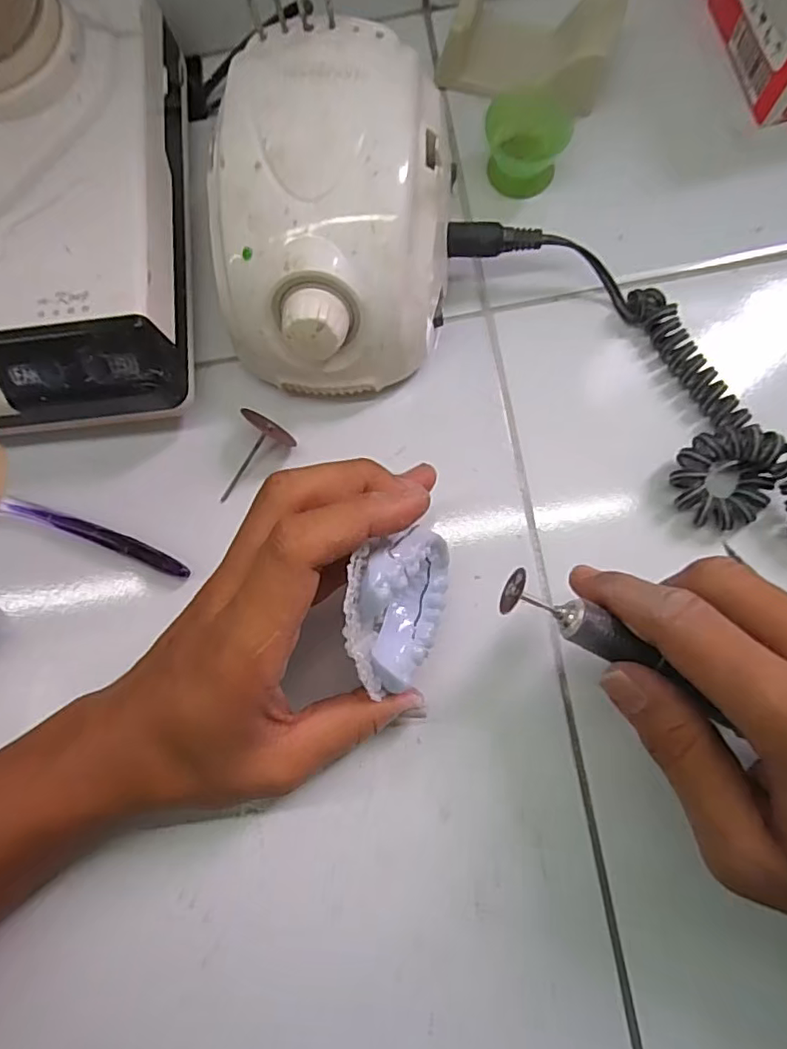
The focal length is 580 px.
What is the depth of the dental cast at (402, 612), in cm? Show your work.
Opposite edges: (400, 533), (382, 698)
Real span ≈ 6.8 cm
Apparent span = √((400 − 382)² + (698 − 533)²) = 166 px
Distance from the camera = focal length × real span / apparent span = 580 × 6.8 / 166 = 23.8 cm
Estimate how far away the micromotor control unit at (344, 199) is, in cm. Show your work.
Opposite edges: (337, 16), (320, 396)
Real span ≈ 17.9 cm
Apparent span = √((337 − 320)² + (396 − 16)²) = 380 px
Distance from the camera = focal length × real span / apparent span = 580 × 17.9 / 380 = 27.3 cm
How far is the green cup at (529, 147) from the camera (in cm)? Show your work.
Opposite edges: (528, 96), (528, 198)
Real span ≈ 5.4 cm
Apparent span = 198 − 96 = 102 px
Distance from the camera = focal length × real span / apparent span = 580 × 5.4 / 102 = 30.7 cm
